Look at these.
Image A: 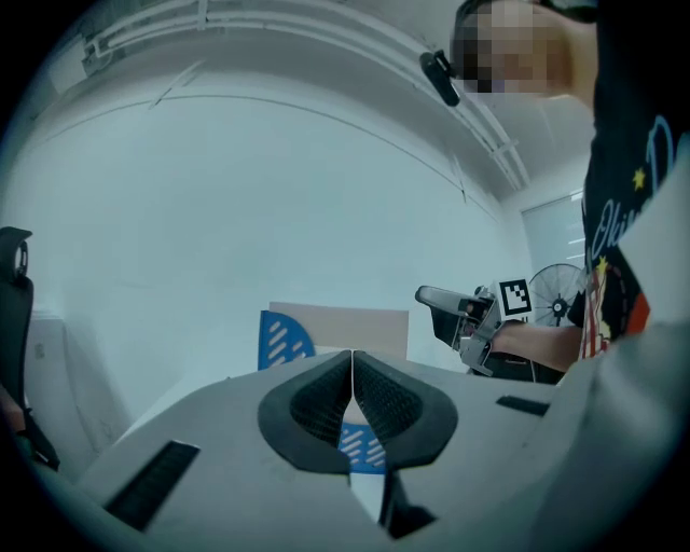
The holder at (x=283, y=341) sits 25.0 cm from the camera.
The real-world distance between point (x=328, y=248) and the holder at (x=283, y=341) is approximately 47.4 cm.
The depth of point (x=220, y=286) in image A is 48.6 cm.
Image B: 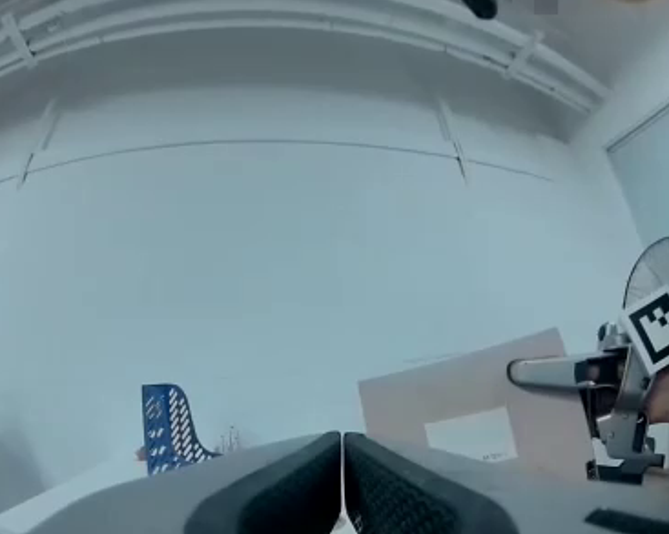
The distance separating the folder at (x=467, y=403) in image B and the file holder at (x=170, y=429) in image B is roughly 73.6 cm.
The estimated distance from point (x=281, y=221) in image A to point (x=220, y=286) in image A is 33.3 cm.
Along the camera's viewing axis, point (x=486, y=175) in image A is 175.7 cm out.
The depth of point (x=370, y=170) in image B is 133.4 cm.
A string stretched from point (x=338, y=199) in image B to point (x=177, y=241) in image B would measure 71.5 cm.
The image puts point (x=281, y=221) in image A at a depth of 60.2 cm.
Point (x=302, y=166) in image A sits 65.6 cm from the camera.
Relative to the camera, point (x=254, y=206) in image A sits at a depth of 56.2 cm.
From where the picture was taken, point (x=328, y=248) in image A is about 66.7 cm away.
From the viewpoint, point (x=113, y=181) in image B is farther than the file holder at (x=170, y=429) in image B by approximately 50.4 cm.
